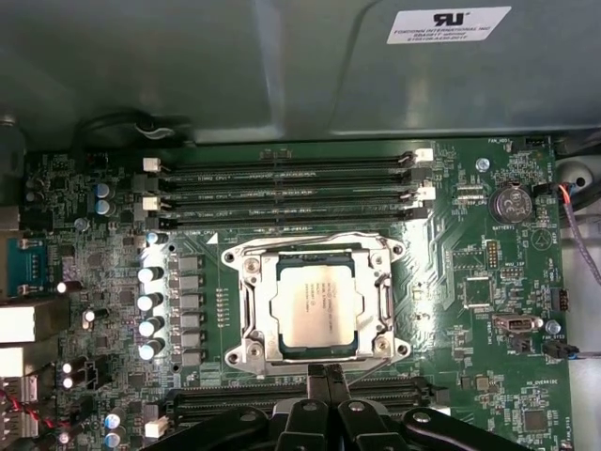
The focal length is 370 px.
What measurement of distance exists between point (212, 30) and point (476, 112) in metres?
0.133

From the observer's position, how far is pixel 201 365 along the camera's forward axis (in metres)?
0.204

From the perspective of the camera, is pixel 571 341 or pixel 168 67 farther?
pixel 571 341

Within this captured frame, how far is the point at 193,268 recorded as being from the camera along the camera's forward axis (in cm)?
20.0

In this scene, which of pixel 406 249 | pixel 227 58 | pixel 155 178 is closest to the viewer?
pixel 227 58

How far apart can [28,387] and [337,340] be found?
0.160m

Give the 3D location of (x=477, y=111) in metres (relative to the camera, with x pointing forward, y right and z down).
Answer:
(0.178, 0.086, -0.058)

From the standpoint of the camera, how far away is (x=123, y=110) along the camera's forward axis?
164 mm

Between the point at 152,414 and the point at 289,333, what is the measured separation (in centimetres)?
8.0

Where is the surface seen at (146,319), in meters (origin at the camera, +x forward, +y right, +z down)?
(0.200, -0.083, 0.048)

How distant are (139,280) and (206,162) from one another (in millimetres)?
75

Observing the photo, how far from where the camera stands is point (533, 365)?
0.209 meters

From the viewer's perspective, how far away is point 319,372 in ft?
0.476

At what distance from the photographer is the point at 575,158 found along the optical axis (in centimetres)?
23.1

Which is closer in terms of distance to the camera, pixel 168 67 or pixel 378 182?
pixel 168 67

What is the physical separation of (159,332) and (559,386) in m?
0.228

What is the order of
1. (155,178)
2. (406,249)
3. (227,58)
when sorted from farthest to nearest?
(406,249) → (155,178) → (227,58)

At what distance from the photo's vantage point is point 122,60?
0.123 m

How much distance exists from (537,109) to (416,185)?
6.7 centimetres

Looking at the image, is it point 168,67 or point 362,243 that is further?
point 362,243

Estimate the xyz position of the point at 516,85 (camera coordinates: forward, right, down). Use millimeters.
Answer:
(148, 88, -59)

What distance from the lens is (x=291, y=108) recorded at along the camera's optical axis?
16.7 centimetres

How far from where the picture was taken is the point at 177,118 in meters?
0.179
